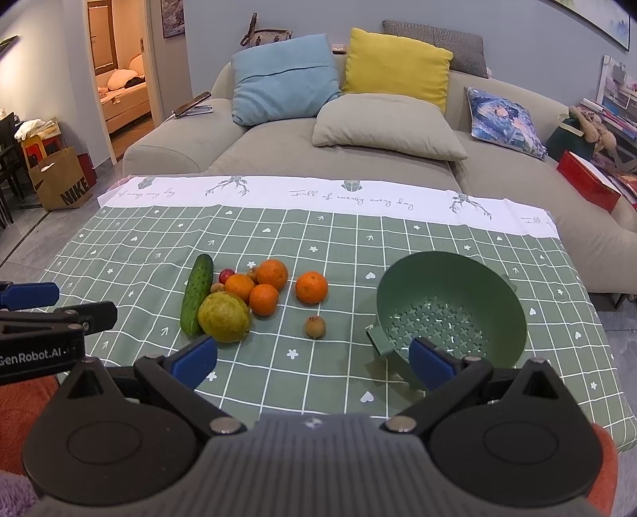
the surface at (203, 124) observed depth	90.0 centimetres
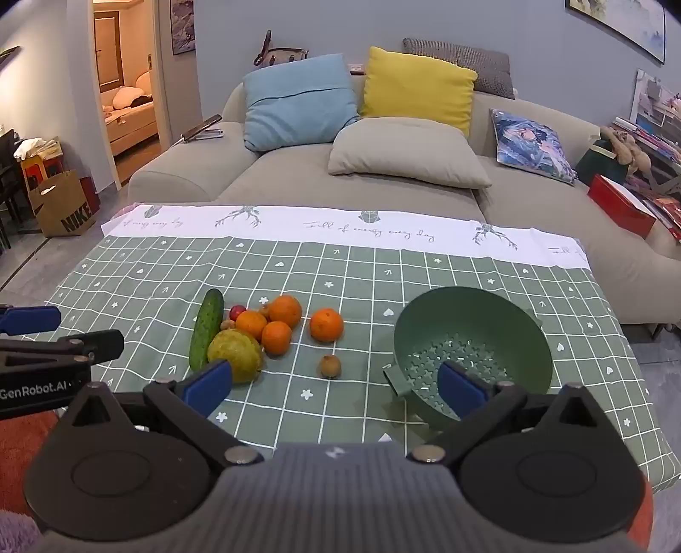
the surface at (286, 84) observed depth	104.0 centimetres
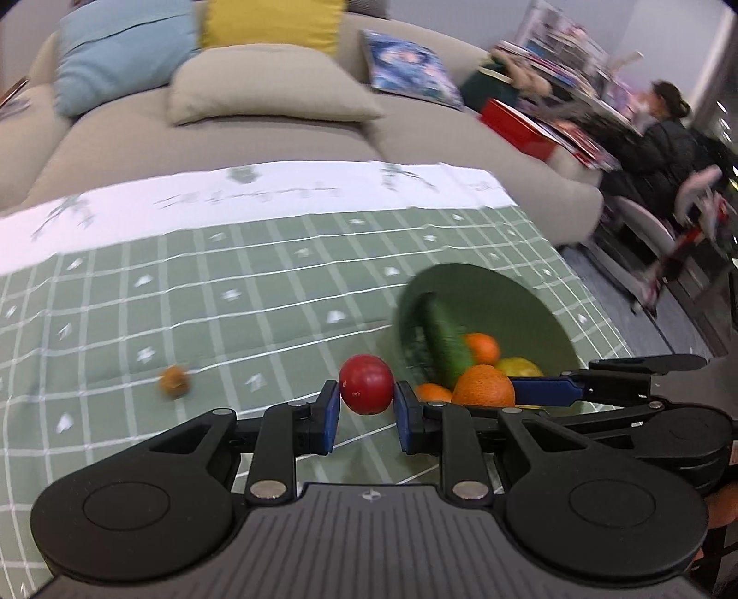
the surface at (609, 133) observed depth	113.5 centimetres
